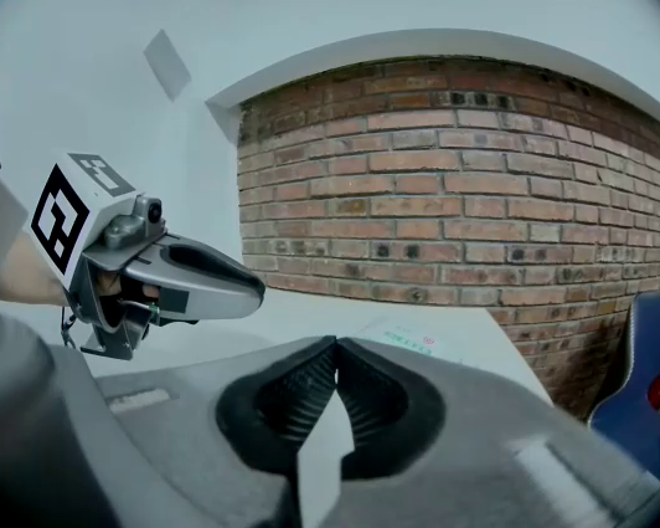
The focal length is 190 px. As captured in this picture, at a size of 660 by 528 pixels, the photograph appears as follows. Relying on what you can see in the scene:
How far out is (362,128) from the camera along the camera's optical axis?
44.0 centimetres

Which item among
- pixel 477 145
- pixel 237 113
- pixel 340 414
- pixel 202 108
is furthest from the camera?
pixel 237 113

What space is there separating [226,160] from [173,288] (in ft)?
2.185

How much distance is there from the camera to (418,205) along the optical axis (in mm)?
443

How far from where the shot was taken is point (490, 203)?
1.232 ft

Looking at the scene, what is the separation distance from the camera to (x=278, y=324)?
1.413 feet

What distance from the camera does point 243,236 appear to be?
0.663 metres

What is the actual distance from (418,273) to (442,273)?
0.210 ft

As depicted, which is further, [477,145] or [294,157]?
[294,157]

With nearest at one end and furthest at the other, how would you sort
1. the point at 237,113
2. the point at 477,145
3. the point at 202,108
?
the point at 477,145 → the point at 202,108 → the point at 237,113

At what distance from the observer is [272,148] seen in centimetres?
54.6

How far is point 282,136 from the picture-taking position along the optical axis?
52.4cm

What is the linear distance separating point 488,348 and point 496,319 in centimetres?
21.8

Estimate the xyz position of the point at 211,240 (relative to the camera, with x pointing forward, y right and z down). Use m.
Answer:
(0.571, -0.403, -0.074)

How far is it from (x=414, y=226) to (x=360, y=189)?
179 millimetres

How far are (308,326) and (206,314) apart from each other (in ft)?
1.073

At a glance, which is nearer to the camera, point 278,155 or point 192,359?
point 192,359

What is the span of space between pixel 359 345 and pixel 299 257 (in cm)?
51.3

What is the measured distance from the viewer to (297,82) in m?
0.459

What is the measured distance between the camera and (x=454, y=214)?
416 mm

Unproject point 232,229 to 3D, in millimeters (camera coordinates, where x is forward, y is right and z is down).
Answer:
(639, -361, -124)

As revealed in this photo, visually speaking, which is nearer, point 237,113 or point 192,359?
point 192,359

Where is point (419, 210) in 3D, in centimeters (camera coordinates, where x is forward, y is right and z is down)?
(44.4, 23.4, -13.5)
